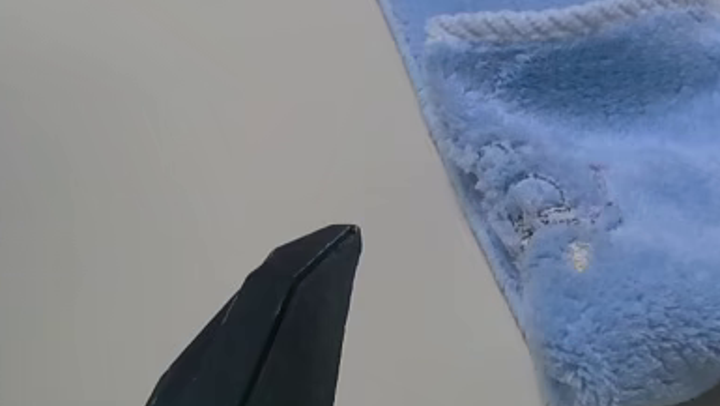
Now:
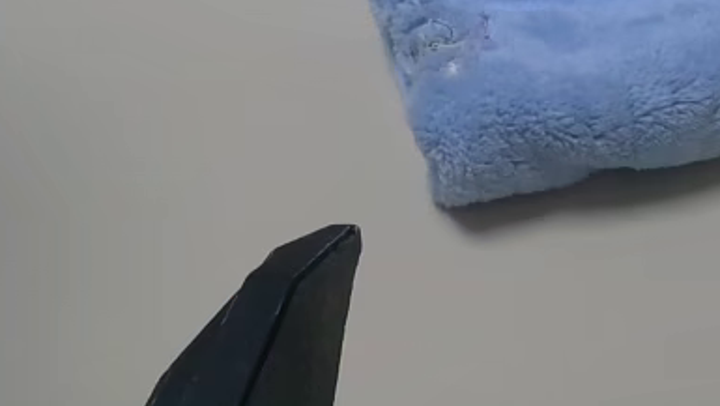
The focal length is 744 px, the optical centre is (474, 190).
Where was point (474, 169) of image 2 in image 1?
[621, 397]
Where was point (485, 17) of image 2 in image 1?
[596, 169]
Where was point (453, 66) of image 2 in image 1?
[578, 252]
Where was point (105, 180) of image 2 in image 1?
[130, 385]
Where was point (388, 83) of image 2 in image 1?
[462, 228]
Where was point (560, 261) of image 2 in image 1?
out of view
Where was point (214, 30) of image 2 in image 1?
[242, 152]
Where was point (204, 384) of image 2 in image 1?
on the gripper
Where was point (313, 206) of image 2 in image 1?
out of view
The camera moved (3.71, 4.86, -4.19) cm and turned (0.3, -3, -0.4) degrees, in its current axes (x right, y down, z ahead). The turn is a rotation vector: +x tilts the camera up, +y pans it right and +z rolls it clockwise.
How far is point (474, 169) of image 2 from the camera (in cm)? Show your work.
In image 1: (621, 397)
Lens distortion: small
With the camera's turn undone = (621, 397) rotated by (-0.3, 3, 0.4) degrees = (661, 405)
Disparity in y = 405 - 169 = 236 px
Pixels from centre = 405 - 190 = 215 px
Depth = (focal length * move down - pixels from centre * move ahead) / disparity = (744 * 4.86 - 215 * (-4.19)) / 236 = (3615.84 - (-900.85)) / 236 = 4516.69 / 236 = 19.1 cm
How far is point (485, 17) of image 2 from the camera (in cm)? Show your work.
In image 1: (596, 169)
Lens distortion: small
With the camera's turn undone = (596, 169) rotated by (-0.3, 3, 0.4) degrees = (636, 174)
Disparity in y = 174 - 17 = 157 px
Pixels from centre = 174 - 190 = -16 px
Depth = (focal length * move down - pixels from centre * move ahead) / disparity = (744 * 4.86 - (-16) * (-4.19)) / 157 = (3615.84 - 67.04) / 157 = 3548.8 / 157 = 22.6 cm
